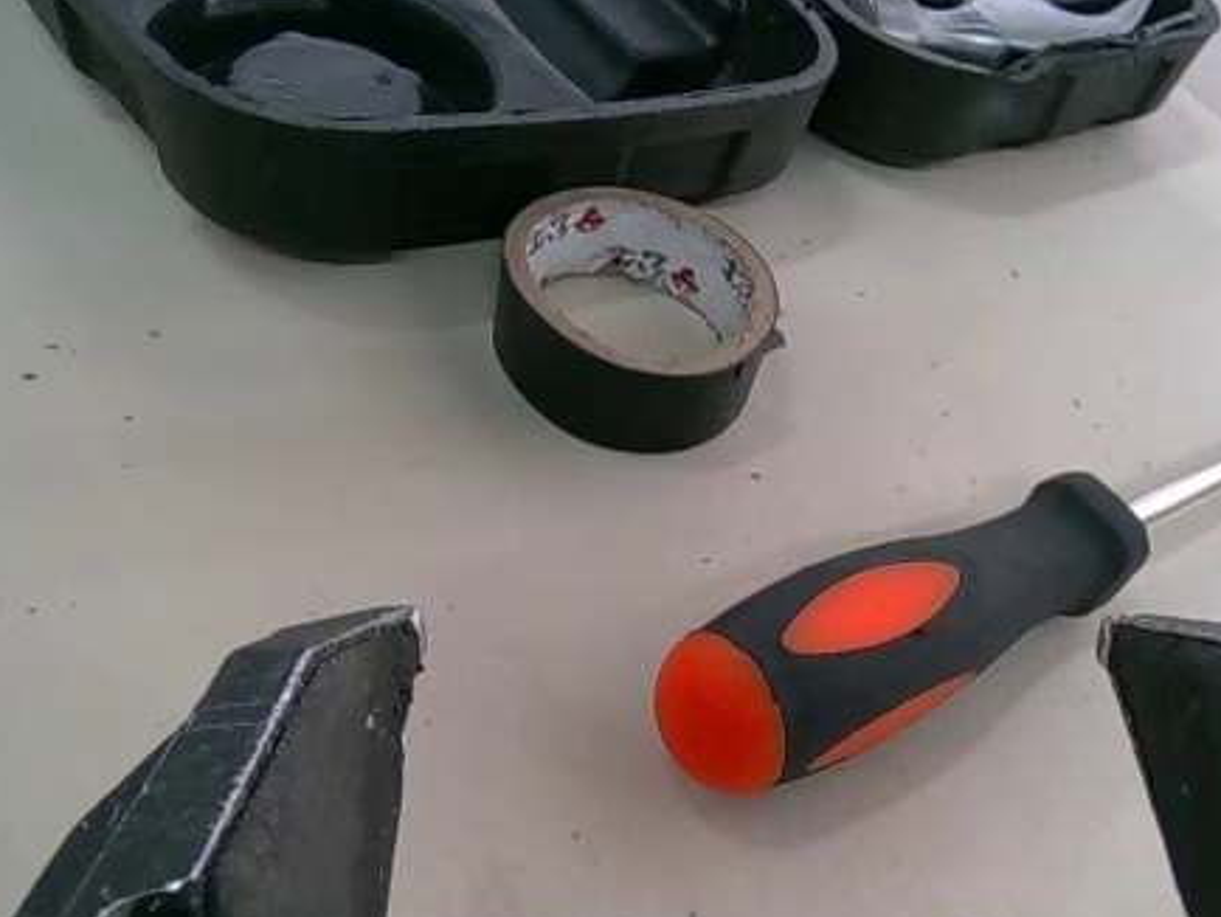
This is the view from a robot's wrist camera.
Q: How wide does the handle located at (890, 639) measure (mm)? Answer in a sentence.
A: The width of the handle located at (890, 639) is 25 millimetres.
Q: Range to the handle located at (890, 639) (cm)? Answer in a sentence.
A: The depth of the handle located at (890, 639) is 15 centimetres.
